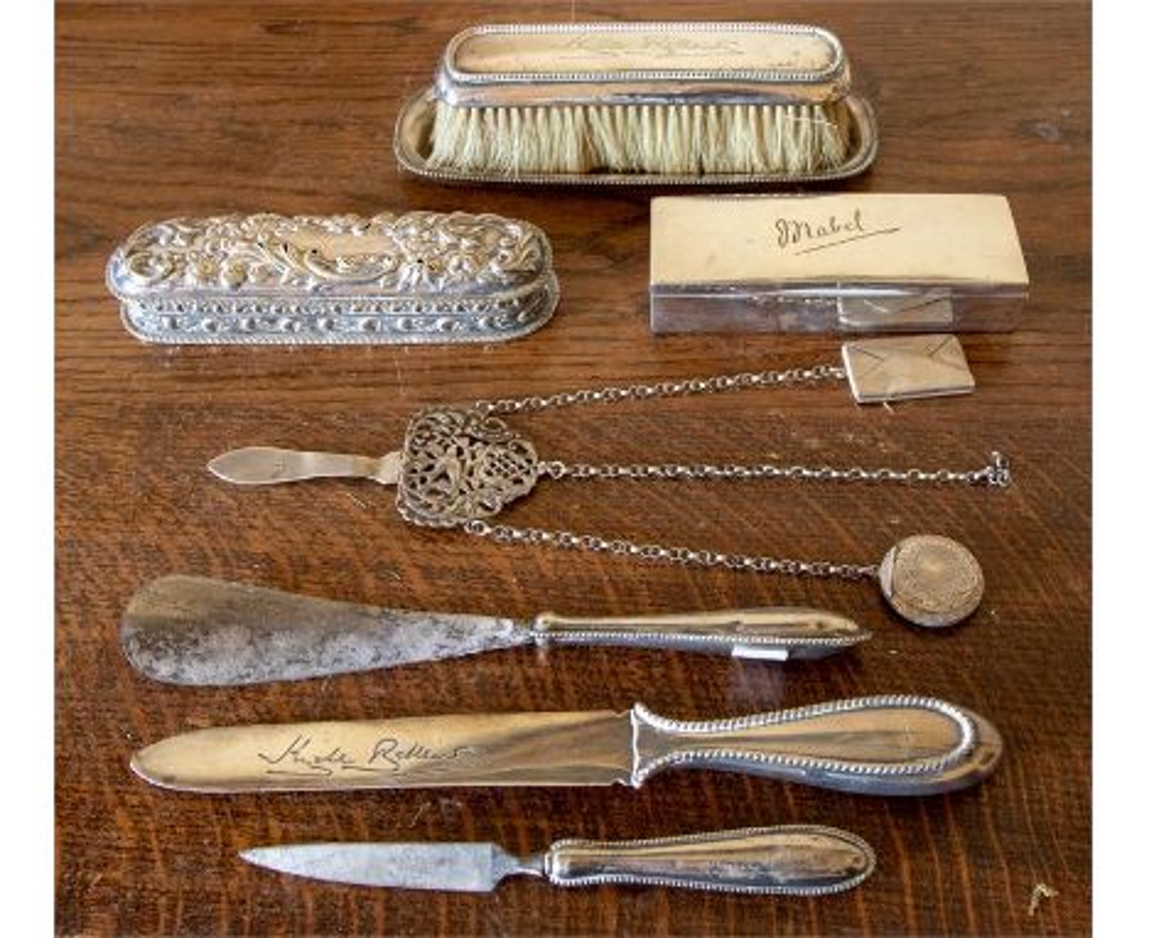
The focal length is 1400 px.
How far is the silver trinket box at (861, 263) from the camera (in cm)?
44.5
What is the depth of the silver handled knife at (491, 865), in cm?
35.0
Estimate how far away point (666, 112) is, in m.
0.48
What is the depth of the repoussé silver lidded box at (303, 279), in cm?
44.6
